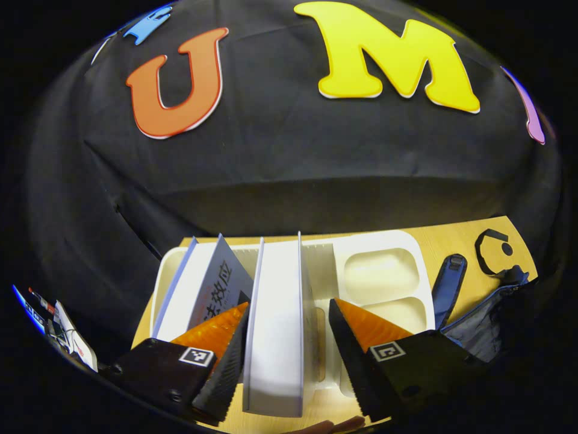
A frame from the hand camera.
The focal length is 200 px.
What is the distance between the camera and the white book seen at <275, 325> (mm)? I'd estimate 100 mm.
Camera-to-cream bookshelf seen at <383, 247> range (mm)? 201 mm.
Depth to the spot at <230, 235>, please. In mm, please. 541 mm, roughly.
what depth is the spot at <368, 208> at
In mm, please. Approximately 406 mm.
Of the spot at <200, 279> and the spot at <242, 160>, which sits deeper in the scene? The spot at <242, 160> is more distant.
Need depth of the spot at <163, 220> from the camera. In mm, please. Roughly 570 mm.
